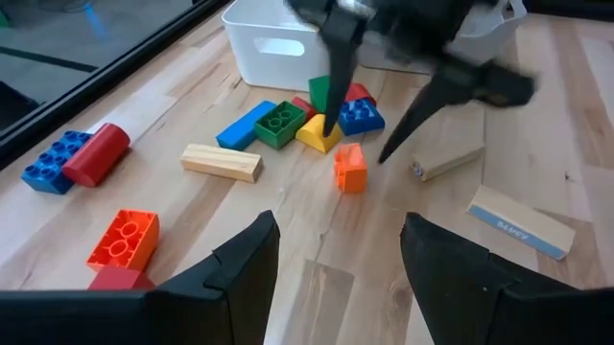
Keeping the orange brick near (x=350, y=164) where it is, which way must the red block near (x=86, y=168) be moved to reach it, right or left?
right
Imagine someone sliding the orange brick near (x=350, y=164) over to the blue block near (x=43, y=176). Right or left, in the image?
left
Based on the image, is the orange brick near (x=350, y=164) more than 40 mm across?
no
